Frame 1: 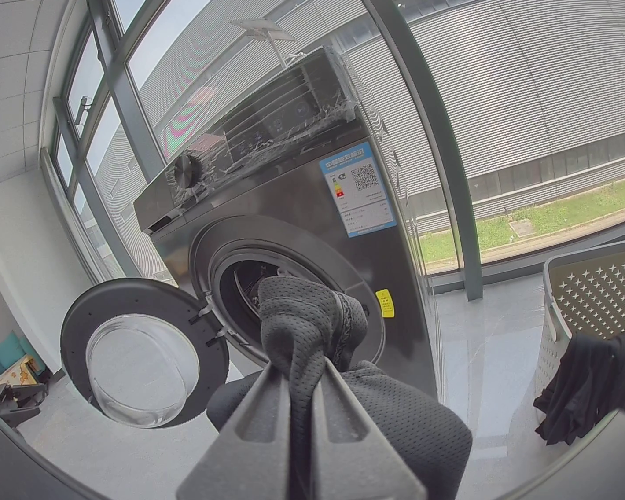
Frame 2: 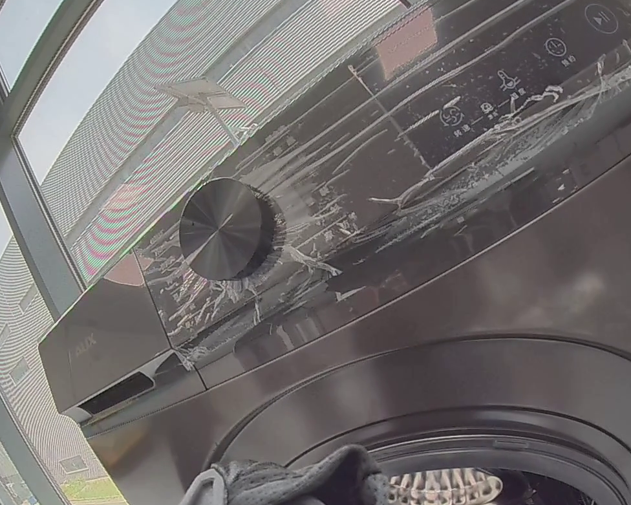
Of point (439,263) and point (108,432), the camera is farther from point (108,432).
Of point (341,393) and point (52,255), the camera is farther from point (52,255).
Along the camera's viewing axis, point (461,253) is 0.169m out.
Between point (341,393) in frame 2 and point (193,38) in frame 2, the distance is 1.065m.
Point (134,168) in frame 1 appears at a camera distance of 1.446m.
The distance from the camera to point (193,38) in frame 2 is 0.882m.
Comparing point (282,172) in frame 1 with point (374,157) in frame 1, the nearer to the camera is point (374,157) in frame 1.
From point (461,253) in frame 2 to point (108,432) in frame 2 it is 0.335m.
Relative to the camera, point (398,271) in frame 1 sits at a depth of 0.311m.
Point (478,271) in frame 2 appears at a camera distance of 0.168m.
